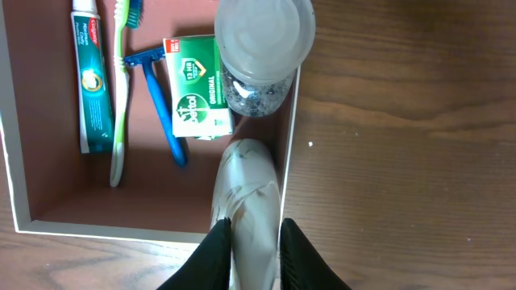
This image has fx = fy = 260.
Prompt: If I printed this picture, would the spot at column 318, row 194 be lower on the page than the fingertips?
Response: No

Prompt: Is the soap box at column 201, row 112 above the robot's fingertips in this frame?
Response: Yes

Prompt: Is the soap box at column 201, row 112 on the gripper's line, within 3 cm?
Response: No

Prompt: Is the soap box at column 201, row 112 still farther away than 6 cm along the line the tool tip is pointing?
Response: Yes

